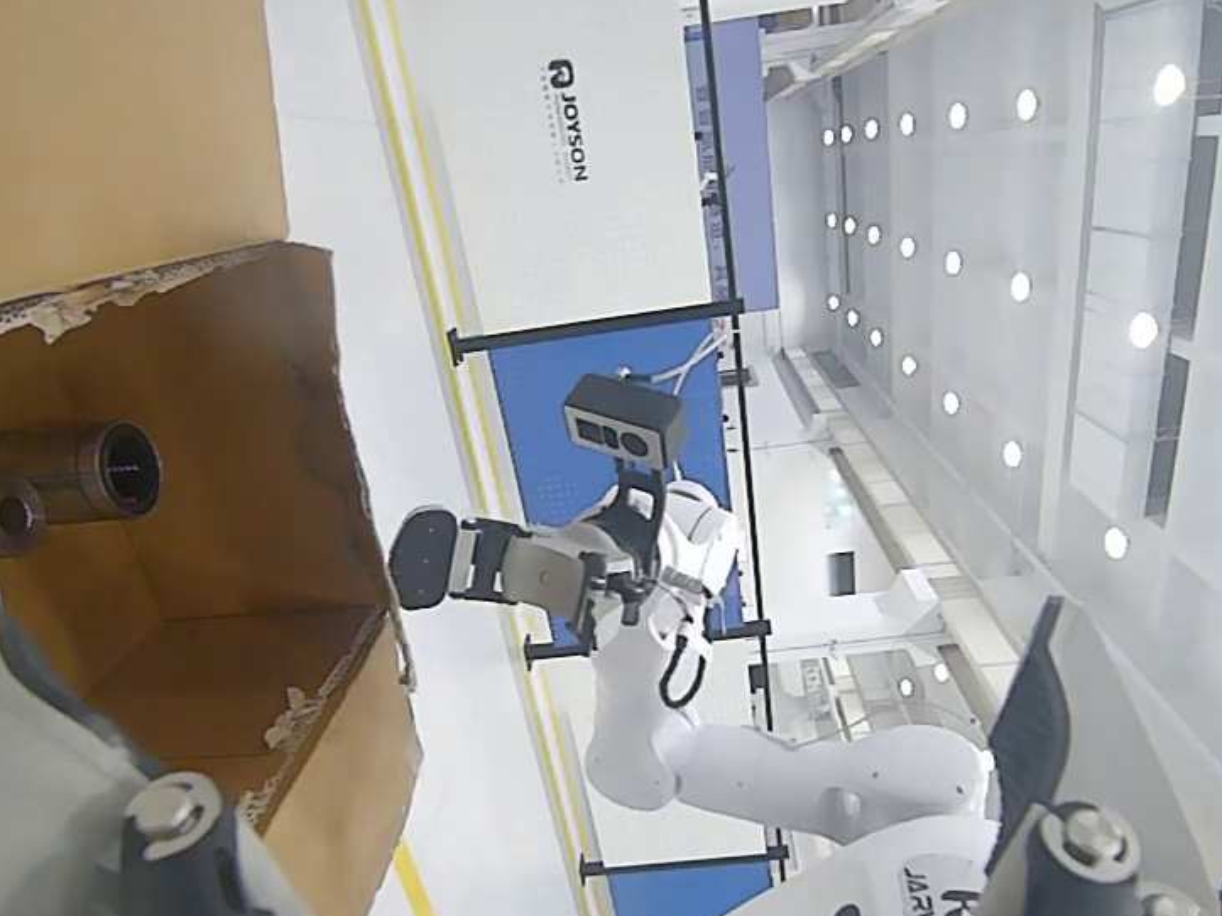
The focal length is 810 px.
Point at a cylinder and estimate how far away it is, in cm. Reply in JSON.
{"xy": [102, 467], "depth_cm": 39.9}
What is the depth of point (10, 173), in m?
0.229
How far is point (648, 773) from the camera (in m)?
0.738
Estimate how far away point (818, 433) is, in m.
8.268
